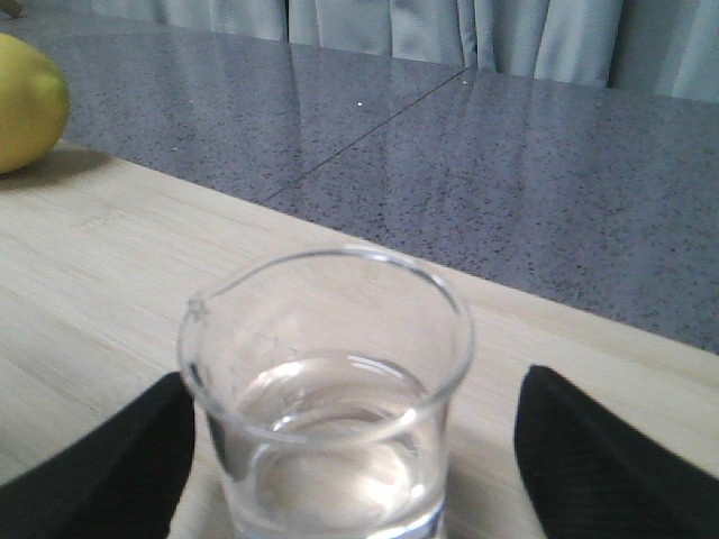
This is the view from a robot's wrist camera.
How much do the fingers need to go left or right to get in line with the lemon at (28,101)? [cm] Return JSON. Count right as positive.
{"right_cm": -14.6}

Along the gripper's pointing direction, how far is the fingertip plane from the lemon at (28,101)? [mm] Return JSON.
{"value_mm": 157}

